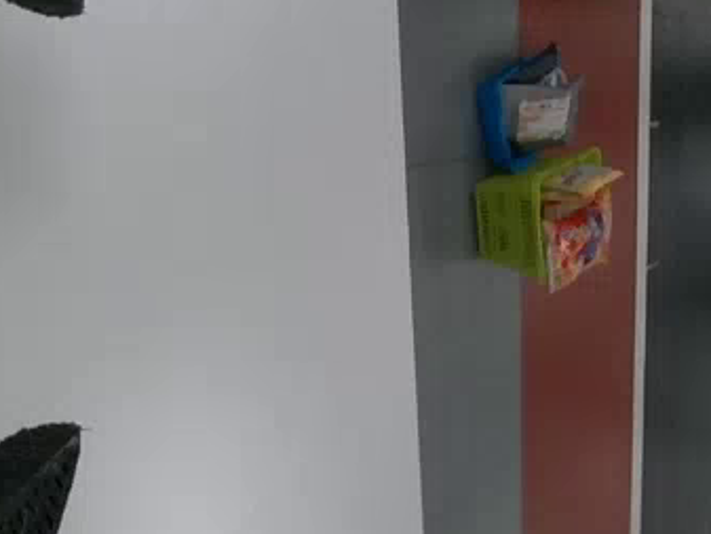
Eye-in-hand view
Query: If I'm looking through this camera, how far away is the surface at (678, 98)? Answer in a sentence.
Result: It's 3.0m away.
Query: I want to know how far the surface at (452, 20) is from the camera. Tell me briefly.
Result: 1.8m from the camera.
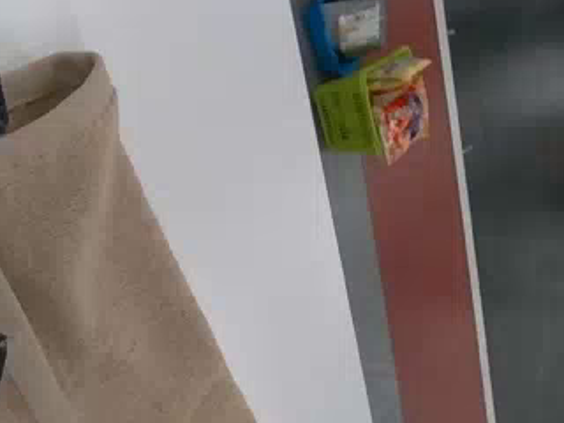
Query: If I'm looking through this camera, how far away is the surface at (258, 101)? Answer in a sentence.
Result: It's 0.5m away.
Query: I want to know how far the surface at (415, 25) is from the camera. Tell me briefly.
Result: 2.7m from the camera.
